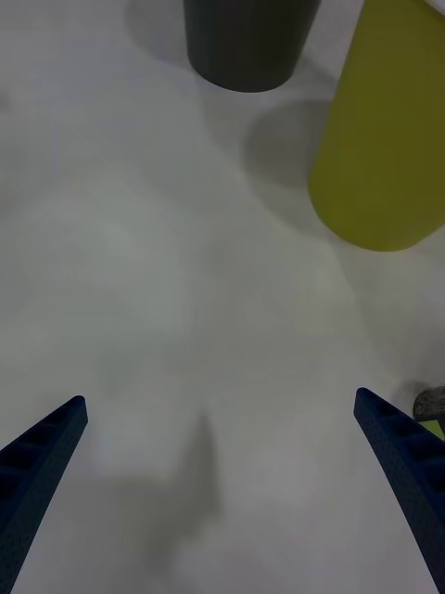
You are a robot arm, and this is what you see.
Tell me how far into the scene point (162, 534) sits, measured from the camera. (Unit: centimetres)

27.3

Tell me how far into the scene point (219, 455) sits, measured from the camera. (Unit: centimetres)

30.0

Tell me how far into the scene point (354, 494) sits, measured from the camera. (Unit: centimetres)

30.2

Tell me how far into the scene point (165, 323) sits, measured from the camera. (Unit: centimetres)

34.3

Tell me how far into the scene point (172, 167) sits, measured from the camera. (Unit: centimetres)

42.4

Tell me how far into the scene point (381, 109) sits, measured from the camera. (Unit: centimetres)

26.8

